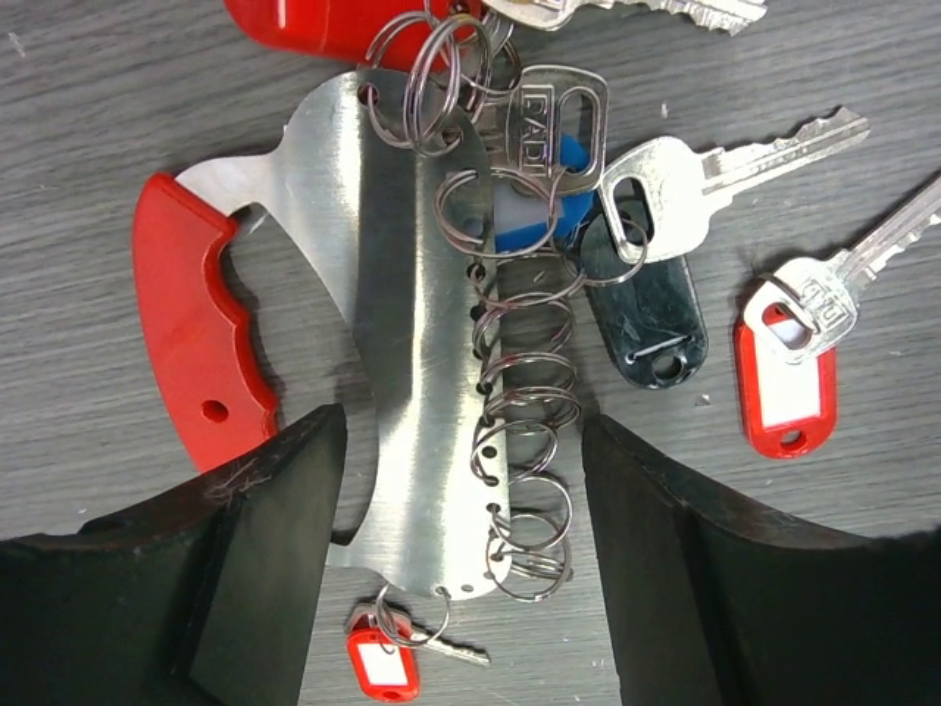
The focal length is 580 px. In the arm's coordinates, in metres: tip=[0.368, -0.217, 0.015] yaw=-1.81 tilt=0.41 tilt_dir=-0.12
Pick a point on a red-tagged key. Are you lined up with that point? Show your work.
Red-tagged key: at (788, 400)
Where the gripper would land: (462, 420)
Offset right in the picture ~ 0.080 m
Offset up in the picture ~ 0.011 m
Picture right, in the arm's axes = (cos(yaw), sin(yaw)) = (cos(-1.81), sin(-1.81)) = (-0.237, -0.972)
Picture up, in the arm's axes = (-sin(yaw), cos(yaw)) = (0.972, -0.237)
Move = offset right * picture right + offset up * picture up = 0.080 * (-0.237, -0.972) + 0.011 * (0.972, -0.237) = (-0.008, -0.080) m
New position = tip + move = (0.368, -0.217) + (-0.008, -0.080) = (0.360, -0.297) m
Distance to move = sqrt((-0.008)**2 + (-0.080)**2) = 0.080 m
Lined up (within 0.02 m)? 0.080 >= 0.02, so no
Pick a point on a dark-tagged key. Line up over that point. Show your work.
Dark-tagged key: at (649, 316)
Where the gripper would land: (462, 420)
Offset right in the picture ~ 0.043 m
Offset up in the picture ~ 0.032 m
Picture right, in the arm's axes = (cos(yaw), sin(yaw)) = (cos(-1.81), sin(-1.81)) = (-0.237, -0.972)
Picture up, in the arm's axes = (-sin(yaw), cos(yaw)) = (0.972, -0.237)
Move = offset right * picture right + offset up * picture up = 0.043 * (-0.237, -0.972) + 0.032 * (0.972, -0.237) = (0.021, -0.049) m
New position = tip + move = (0.368, -0.217) + (0.021, -0.049) = (0.389, -0.266) m
Distance to move = sqrt(0.021**2 + (-0.049)**2) = 0.053 m
Already lined up (within 0.02 m)? 0.053 >= 0.02, so no
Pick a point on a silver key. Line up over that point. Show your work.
Silver key: at (687, 184)
Where the gripper would land: (462, 420)
Offset right in the picture ~ 0.045 m
Offset up in the picture ~ 0.062 m
Picture right, in the arm's axes = (cos(yaw), sin(yaw)) = (cos(-1.81), sin(-1.81)) = (-0.237, -0.972)
Picture up, in the arm's axes = (-sin(yaw), cos(yaw)) = (0.972, -0.237)
Move = offset right * picture right + offset up * picture up = 0.045 * (-0.237, -0.972) + 0.062 * (0.972, -0.237) = (0.050, -0.058) m
New position = tip + move = (0.368, -0.217) + (0.050, -0.058) = (0.418, -0.275) m
Distance to move = sqrt(0.050**2 + (-0.058)**2) = 0.077 m
Already lined up (within 0.02 m)? 0.077 >= 0.02, so no
